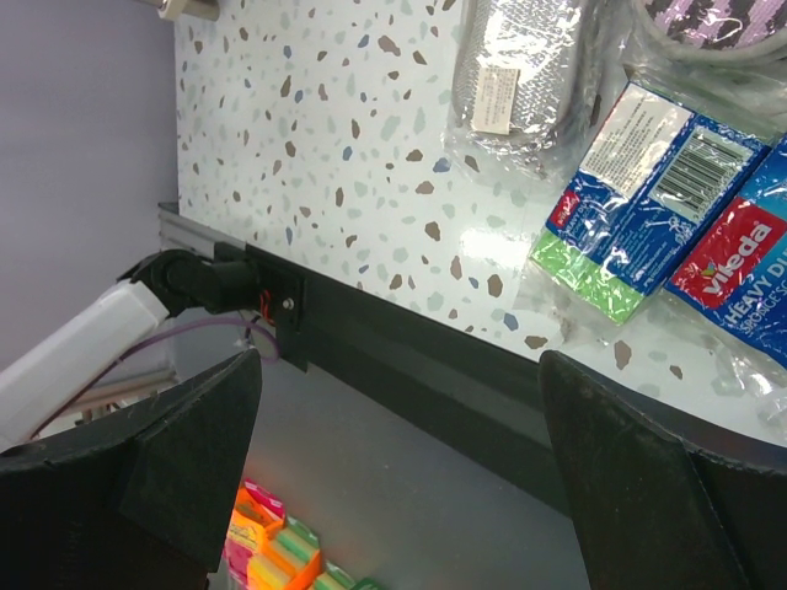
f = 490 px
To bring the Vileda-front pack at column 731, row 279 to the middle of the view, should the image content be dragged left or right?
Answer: left
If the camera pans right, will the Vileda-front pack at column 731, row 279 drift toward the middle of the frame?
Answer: yes
